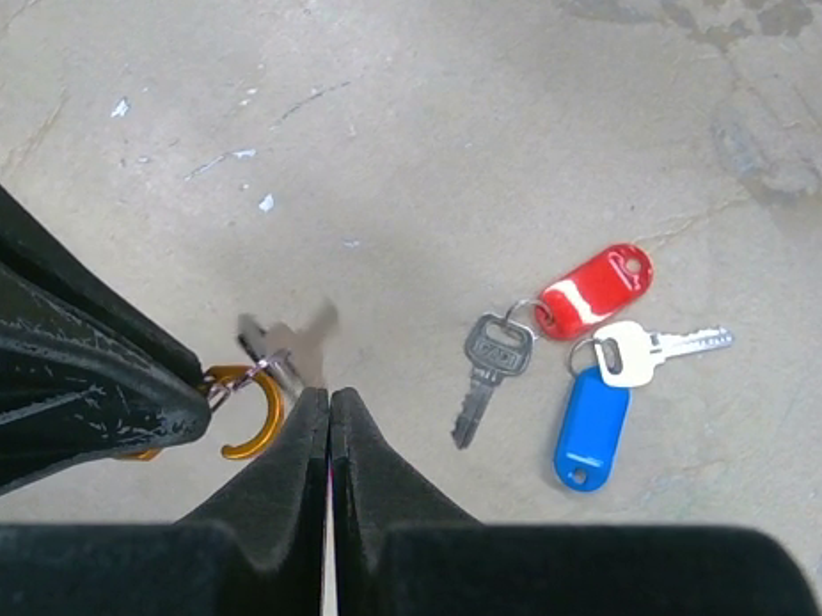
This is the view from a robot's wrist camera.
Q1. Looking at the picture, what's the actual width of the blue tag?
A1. 0.9 in

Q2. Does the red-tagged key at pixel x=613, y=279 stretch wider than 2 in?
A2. nope

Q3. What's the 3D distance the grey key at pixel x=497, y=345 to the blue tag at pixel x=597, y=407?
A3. 1.7 in

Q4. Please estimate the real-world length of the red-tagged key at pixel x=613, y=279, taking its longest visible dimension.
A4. 1.9 in

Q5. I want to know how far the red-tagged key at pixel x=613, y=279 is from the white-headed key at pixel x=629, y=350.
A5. 1.1 in

